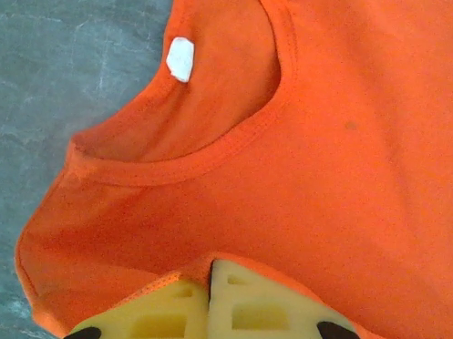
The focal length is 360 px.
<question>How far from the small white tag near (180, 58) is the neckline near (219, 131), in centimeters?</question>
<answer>~5.1 centimeters</answer>
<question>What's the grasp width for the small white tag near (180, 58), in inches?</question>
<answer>~0.6 inches</answer>
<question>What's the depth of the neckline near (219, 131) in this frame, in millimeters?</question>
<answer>~230 millimeters</answer>
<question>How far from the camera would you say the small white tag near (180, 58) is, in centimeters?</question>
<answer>~21.9 centimeters</answer>
